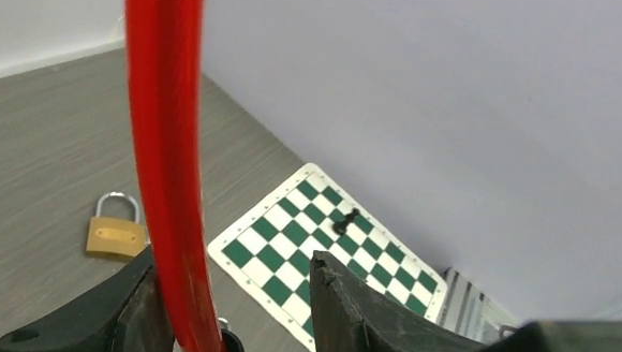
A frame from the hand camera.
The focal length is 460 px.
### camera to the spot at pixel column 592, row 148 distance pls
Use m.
0.726 m.

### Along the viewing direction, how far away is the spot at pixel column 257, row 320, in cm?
58.1 cm.

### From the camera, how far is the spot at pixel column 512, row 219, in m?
0.813 m.

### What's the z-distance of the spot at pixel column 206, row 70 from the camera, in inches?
36.1 in.

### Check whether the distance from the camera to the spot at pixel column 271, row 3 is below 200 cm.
Yes.

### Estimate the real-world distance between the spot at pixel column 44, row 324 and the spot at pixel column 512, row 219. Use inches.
32.7 in.

